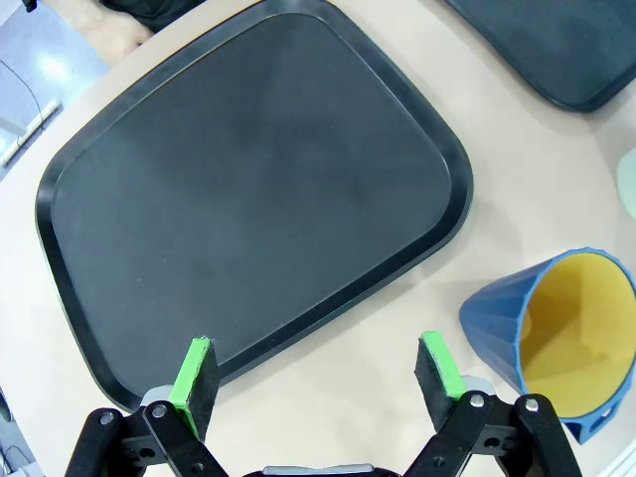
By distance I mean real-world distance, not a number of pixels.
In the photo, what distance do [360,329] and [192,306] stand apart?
0.414ft

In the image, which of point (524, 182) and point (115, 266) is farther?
point (115, 266)

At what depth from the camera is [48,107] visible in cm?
133.6

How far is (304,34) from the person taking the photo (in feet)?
0.911

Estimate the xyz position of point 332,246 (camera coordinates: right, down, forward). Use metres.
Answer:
(0.011, 0.001, 0.253)

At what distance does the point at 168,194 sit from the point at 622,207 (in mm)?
392

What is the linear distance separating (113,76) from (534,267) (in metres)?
0.397

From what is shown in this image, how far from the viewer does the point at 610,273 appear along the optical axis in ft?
0.428

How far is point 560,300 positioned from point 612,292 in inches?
2.04

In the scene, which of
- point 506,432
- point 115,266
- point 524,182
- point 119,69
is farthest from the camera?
point 119,69

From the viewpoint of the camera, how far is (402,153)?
0.256 m

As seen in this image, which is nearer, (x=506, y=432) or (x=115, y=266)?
(x=506, y=432)

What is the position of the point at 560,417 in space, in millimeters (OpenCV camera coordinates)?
(111, 79, 123)

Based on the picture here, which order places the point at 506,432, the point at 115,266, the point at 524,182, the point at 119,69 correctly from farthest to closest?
the point at 119,69, the point at 115,266, the point at 524,182, the point at 506,432

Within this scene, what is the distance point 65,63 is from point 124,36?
166.3 centimetres

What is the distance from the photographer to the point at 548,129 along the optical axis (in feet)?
0.817

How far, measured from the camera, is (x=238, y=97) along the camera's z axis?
0.906 feet

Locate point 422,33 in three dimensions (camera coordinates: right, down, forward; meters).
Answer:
(0.094, -0.188, 0.271)

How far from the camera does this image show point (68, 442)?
10.35 inches

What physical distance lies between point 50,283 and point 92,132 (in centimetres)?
15.3

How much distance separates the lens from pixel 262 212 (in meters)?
0.262

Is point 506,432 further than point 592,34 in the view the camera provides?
No

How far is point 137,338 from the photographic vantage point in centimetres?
26.2
